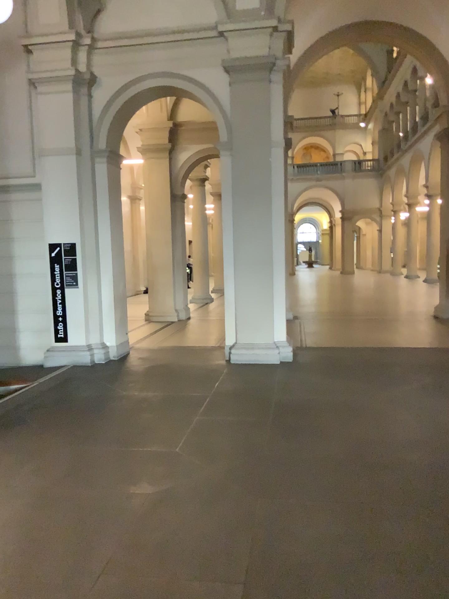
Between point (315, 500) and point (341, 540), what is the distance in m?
0.42

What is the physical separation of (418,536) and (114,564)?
1640 millimetres

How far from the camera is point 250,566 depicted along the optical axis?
2.49 metres

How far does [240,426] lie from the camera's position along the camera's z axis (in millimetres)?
4477

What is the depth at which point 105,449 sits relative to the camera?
4.02 m

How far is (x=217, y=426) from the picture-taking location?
450cm

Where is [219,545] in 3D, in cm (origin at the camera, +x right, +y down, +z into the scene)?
(-2, 136, 266)

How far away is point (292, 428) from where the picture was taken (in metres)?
4.38

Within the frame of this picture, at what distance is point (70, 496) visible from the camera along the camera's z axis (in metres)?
3.24

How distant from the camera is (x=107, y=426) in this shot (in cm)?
457

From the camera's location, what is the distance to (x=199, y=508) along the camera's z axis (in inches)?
120

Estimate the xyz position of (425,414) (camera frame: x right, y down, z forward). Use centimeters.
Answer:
(188, 113, 461)

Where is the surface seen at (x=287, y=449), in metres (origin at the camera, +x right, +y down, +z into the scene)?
(0.51, 1.24, 3.92)

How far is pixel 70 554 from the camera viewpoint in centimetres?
261
